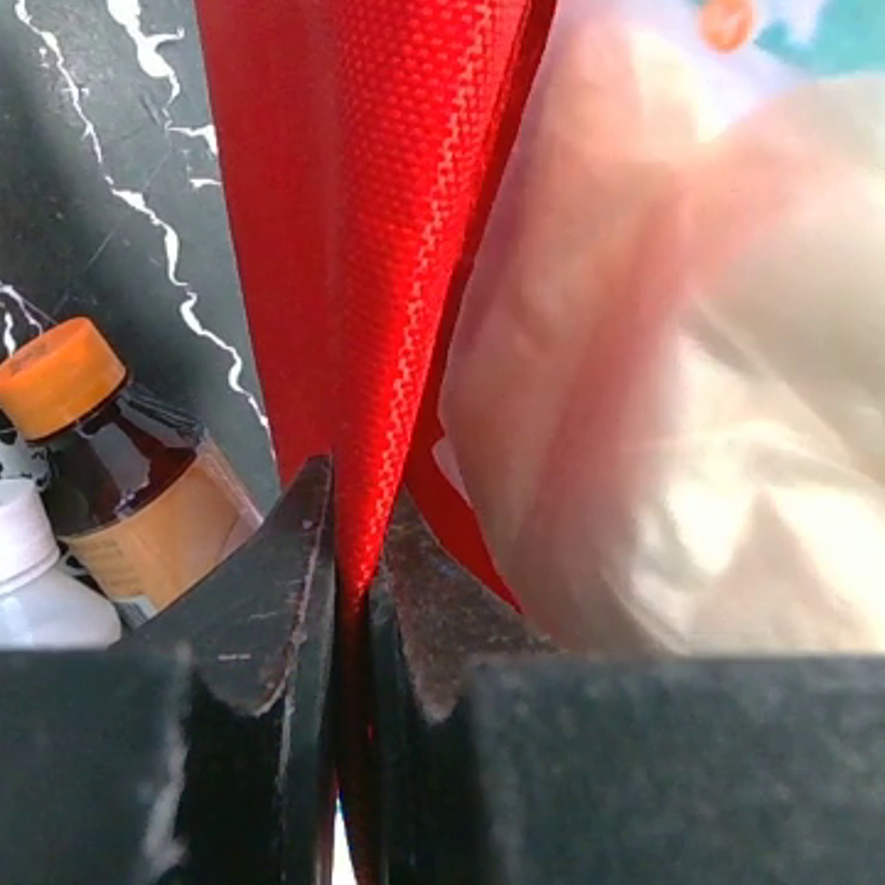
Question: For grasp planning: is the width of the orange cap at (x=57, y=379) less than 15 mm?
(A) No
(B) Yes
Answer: A

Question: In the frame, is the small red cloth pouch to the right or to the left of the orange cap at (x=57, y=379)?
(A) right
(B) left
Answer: A

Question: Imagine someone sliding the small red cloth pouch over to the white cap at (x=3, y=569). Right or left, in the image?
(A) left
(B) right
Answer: A

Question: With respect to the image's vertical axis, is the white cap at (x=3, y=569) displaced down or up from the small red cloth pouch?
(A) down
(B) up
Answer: A

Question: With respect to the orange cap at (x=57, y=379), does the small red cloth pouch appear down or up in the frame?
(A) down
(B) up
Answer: B

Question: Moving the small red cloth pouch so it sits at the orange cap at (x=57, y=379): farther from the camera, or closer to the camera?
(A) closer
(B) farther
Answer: B

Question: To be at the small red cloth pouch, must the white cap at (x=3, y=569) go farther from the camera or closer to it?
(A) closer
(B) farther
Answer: A

